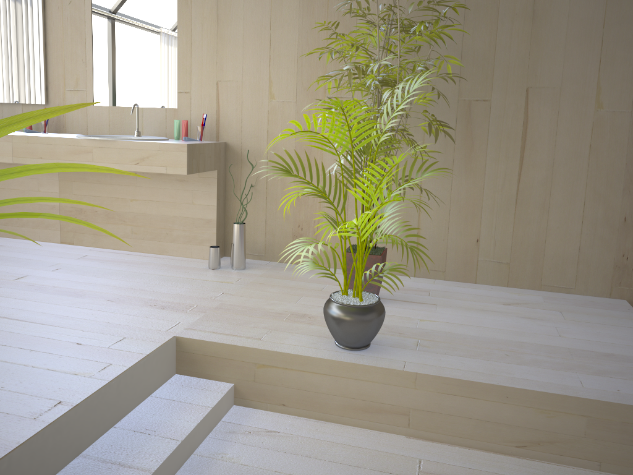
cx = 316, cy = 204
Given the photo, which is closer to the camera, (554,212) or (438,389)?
(438,389)

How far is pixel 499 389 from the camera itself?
200 centimetres

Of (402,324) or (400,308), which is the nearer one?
(402,324)

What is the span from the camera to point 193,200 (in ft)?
11.7

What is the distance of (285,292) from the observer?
2978mm

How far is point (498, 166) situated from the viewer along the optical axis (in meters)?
3.18

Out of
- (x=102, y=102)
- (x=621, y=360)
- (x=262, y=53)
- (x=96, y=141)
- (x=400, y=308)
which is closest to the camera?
(x=621, y=360)

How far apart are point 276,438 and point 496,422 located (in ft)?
2.68

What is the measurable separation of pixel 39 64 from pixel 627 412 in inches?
158

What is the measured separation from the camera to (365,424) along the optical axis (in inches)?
84.7

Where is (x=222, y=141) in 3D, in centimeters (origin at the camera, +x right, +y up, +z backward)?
(-62, 41, -360)

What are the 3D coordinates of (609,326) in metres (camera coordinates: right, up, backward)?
(1.42, -0.59, -2.66)

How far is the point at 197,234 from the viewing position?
11.8ft

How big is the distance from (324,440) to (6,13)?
3664mm

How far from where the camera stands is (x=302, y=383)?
2.20 m

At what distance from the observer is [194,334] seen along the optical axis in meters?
2.35

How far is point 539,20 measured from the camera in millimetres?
3029

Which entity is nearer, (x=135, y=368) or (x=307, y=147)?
(x=135, y=368)

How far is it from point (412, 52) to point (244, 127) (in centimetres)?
116

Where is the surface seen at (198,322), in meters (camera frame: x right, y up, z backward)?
(-0.54, -0.54, -2.49)

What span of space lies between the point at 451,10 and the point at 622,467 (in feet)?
7.85

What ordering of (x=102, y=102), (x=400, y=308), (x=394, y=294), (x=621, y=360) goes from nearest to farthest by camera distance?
(x=621, y=360)
(x=400, y=308)
(x=394, y=294)
(x=102, y=102)

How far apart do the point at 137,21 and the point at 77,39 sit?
49cm
